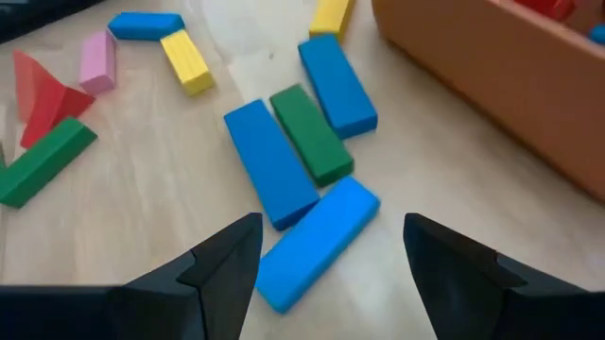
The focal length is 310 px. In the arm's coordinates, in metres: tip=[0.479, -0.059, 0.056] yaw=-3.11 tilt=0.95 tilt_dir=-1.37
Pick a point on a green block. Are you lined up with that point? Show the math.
Green block: at (326, 157)
Where the gripper would land, going straight down: (351, 267)
Error right in the image: about -0.008 m
Error up in the image: about 0.060 m
Image right, in the arm's axes = (cos(yaw), sin(yaw)) = (cos(-3.11), sin(-3.11)) = (-1.000, -0.032)
Image up, in the arm's axes = (-sin(yaw), cos(yaw)) = (0.032, -1.000)
Move = error right * image right + error up * image up = -0.008 * (-1.000, -0.032) + 0.060 * (0.032, -1.000) = (0.010, -0.060) m
Target = tip + move = (0.479, -0.059) + (0.010, -0.060) = (0.489, -0.119) m
Distance to move = sqrt(0.010^2 + (-0.060)^2) = 0.061 m
Lined up (within 0.02 m)? 0.061 >= 0.02, so no
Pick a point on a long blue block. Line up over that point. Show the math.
Long blue block: at (347, 107)
Where the gripper would land, going straight down: (351, 267)
Error right in the image: about 0.007 m
Error up in the image: about 0.098 m
Image right, in the arm's axes = (cos(yaw), sin(yaw)) = (cos(-3.11), sin(-3.11)) = (-1.000, -0.032)
Image up, in the arm's axes = (-sin(yaw), cos(yaw)) = (0.032, -1.000)
Move = error right * image right + error up * image up = 0.007 * (-1.000, -0.032) + 0.098 * (0.032, -1.000) = (-0.004, -0.098) m
Target = tip + move = (0.479, -0.059) + (-0.004, -0.098) = (0.475, -0.157) m
Distance to move = sqrt((-0.004)^2 + (-0.098)^2) = 0.098 m
Lined up to begin with (within 0.02 m)? 0.098 >= 0.02, so no
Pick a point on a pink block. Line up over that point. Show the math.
Pink block: at (97, 62)
Where the gripper would land, going straight down: (351, 267)
Error right in the image: about -0.208 m
Error up in the image: about 0.186 m
Image right, in the arm's axes = (cos(yaw), sin(yaw)) = (cos(-3.11), sin(-3.11)) = (-1.000, -0.032)
Image up, in the arm's axes = (-sin(yaw), cos(yaw)) = (0.032, -1.000)
Move = error right * image right + error up * image up = -0.208 * (-1.000, -0.032) + 0.186 * (0.032, -1.000) = (0.214, -0.179) m
Target = tip + move = (0.479, -0.059) + (0.214, -0.179) = (0.693, -0.238) m
Distance to move = sqrt(0.214^2 + (-0.179)^2) = 0.279 m
Lined up to begin with (within 0.02 m)? 0.279 >= 0.02, so no
